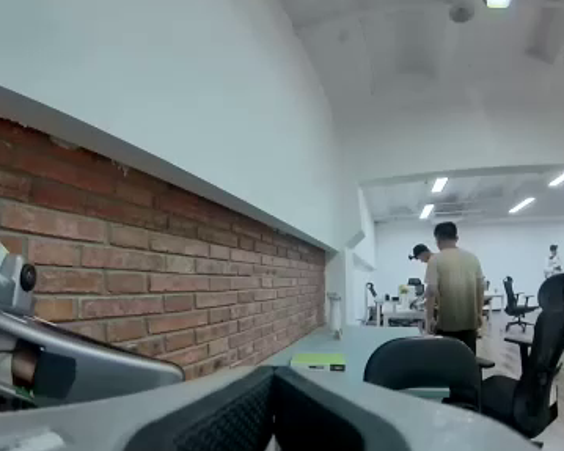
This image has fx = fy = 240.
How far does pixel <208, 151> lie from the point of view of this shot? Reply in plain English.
2.1 ft from the camera.

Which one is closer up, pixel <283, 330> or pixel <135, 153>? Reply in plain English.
Pixel <135, 153>, it seems.

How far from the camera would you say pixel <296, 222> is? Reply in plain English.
3.9 ft.

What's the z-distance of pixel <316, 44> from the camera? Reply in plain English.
Close to 5.7 ft.

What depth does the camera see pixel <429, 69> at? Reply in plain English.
The camera is 6.8 ft from pixel <429, 69>.

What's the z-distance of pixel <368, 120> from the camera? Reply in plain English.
I'd say 7.6 ft.

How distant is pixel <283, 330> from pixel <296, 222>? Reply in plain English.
That's roughly 2.0 ft.

